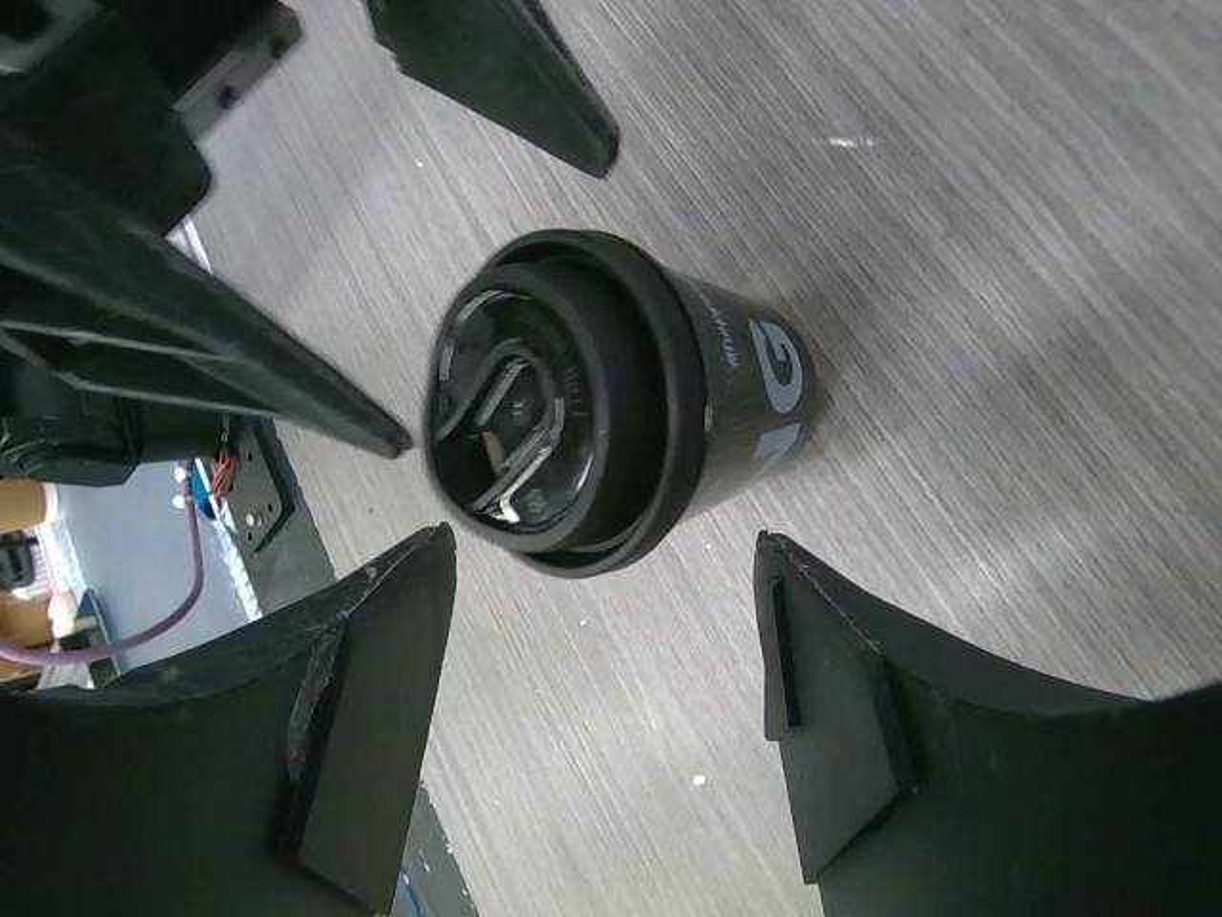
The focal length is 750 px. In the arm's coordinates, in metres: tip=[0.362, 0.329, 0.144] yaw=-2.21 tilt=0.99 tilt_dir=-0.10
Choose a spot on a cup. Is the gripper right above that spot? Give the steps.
Cup: pixel (613, 392)
Going straight down, the gripper lands at: (685, 528)
Offset right in the image ≈ -0.007 m
Offset up in the image ≈ 0.031 m
Image right, in the arm's axes = (cos(yaw), sin(yaw)) = (cos(-2.21), sin(-2.21)) = (-0.597, -0.803)
Image up, in the arm's axes = (-sin(yaw), cos(yaw)) = (0.803, -0.597)
Move = offset right * image right + offset up * image up = -0.007 * (-0.597, -0.803) + 0.031 * (0.803, -0.597) = (0.029, -0.013) m
Target = tip + move = (0.362, 0.329) + (0.029, -0.013) = (0.391, 0.316) m
Length of the move = sqrt(0.029^2 + (-0.013)^2) = 0.032 m
Lined up (within 0.02 m)? 0.032 >= 0.02, so no
